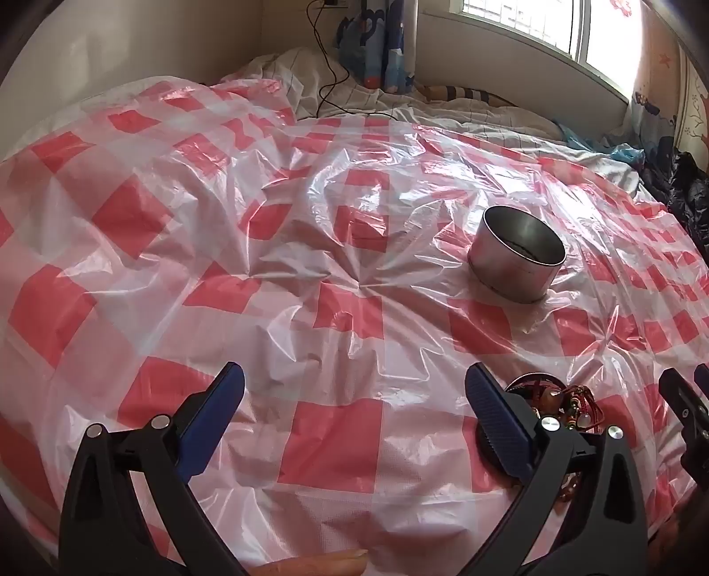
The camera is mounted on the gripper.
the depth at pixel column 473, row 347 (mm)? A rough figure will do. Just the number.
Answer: 194
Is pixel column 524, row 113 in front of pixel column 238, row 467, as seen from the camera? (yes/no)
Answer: no
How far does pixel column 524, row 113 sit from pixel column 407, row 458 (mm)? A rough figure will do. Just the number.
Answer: 1186
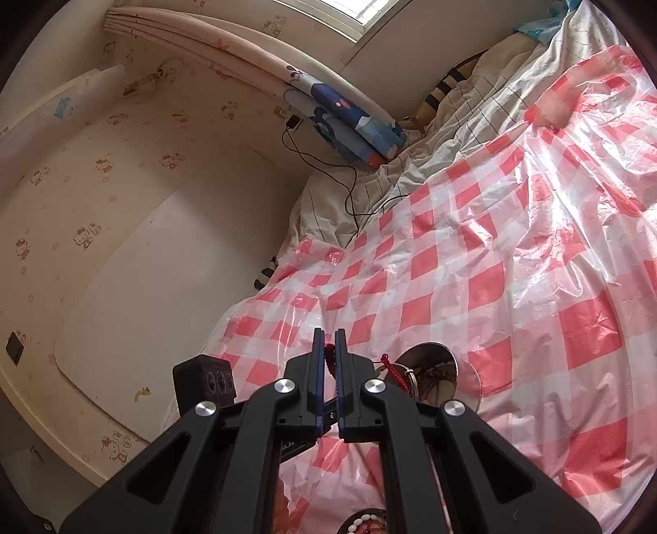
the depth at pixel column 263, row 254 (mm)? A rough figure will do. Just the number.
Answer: 1002
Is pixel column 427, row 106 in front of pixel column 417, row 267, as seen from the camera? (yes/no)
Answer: no
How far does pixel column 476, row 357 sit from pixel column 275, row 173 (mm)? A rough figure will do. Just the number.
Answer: 1248
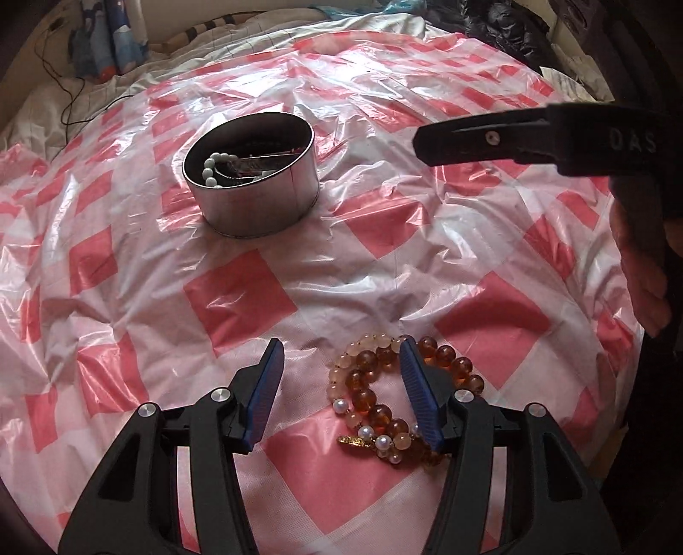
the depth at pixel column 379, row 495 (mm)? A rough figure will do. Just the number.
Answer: 87
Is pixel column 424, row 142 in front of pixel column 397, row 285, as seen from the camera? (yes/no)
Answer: yes
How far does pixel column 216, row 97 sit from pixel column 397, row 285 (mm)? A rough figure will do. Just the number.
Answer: 388
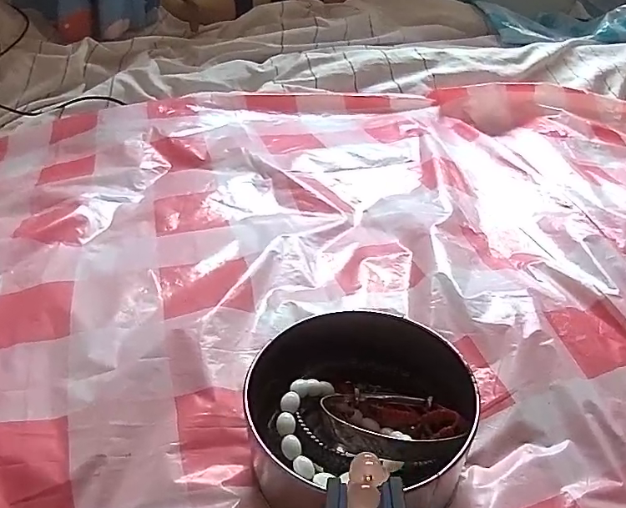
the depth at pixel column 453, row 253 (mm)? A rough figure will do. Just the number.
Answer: 346
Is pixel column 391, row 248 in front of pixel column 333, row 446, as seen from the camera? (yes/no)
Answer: no
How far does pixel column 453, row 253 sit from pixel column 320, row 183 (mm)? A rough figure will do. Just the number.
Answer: 144
